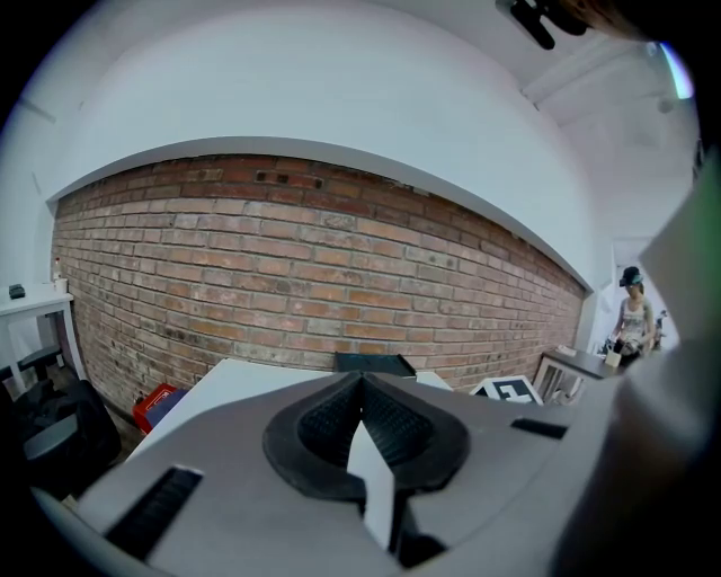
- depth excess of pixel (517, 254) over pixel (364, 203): 7.3 inches
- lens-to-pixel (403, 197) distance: 22.2 inches
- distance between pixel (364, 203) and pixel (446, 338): 24.6 inches
